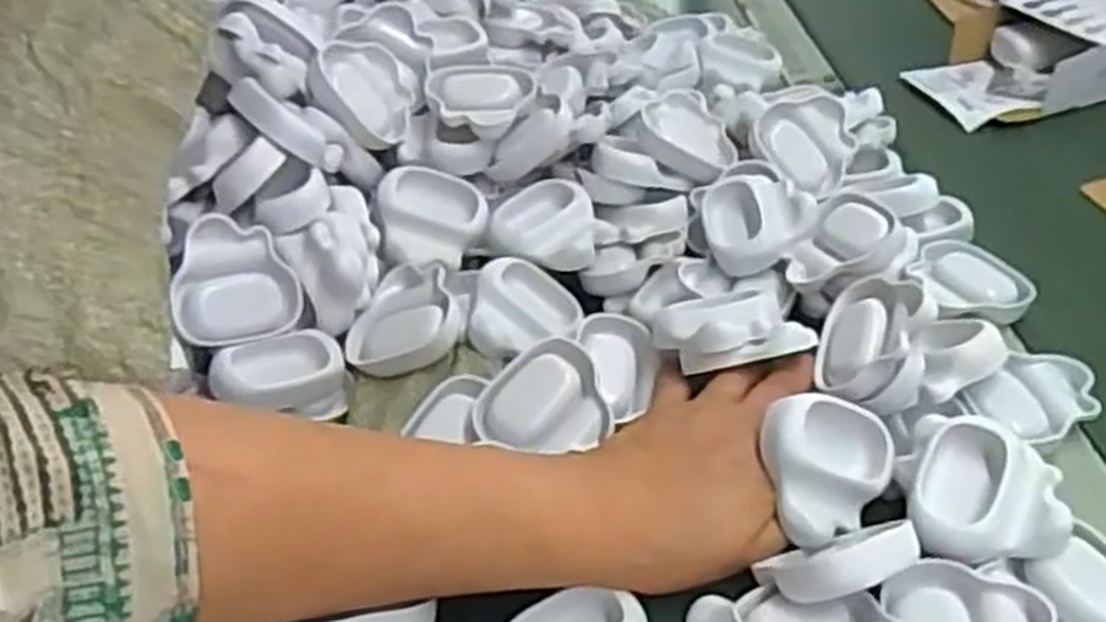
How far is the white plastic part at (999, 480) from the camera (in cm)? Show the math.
Edge pixels: (907, 515), (1072, 515)
Real span: about 6.9 cm
Span in the image = 1072 - 907 = 165 px
Focal length: about 1020 px
Depth = focal length * real span / span in the image = 1020 * 6.9 / 165 = 42.7 cm
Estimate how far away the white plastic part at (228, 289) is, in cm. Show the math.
Edge pixels: (169, 293), (303, 293)
Real span: about 6.8 cm
Span in the image = 303 - 169 = 134 px
Depth = focal length * real span / span in the image = 1020 * 6.8 / 134 = 51.8 cm
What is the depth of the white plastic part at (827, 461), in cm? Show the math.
Edge pixels: (817, 393), (817, 548)
Real span: about 6.7 cm
Span in the image = 548 - 393 = 155 px
Depth = focal length * real span / span in the image = 1020 * 6.7 / 155 = 44.1 cm
